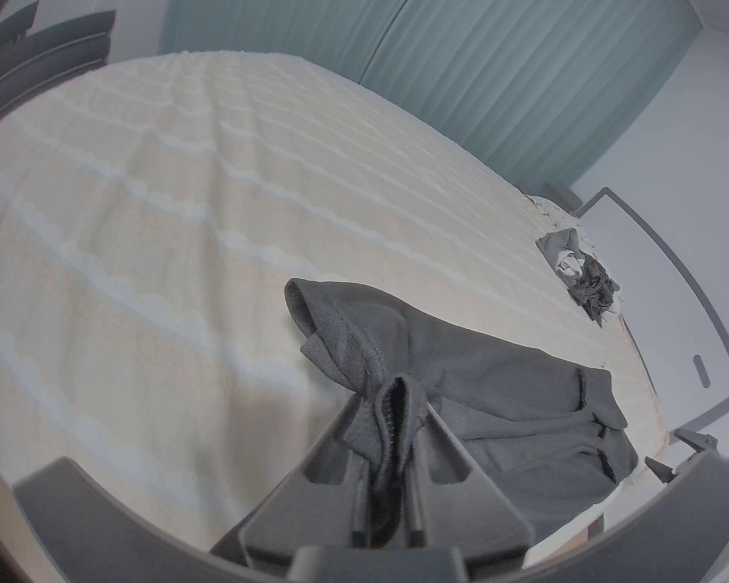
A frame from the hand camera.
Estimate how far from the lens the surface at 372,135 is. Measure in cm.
Approx. 43.0 cm
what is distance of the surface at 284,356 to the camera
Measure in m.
Approx. 0.132 m
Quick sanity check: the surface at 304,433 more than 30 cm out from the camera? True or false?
False
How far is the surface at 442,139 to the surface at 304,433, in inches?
Approx. 44.4 in
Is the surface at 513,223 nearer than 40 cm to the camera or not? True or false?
False
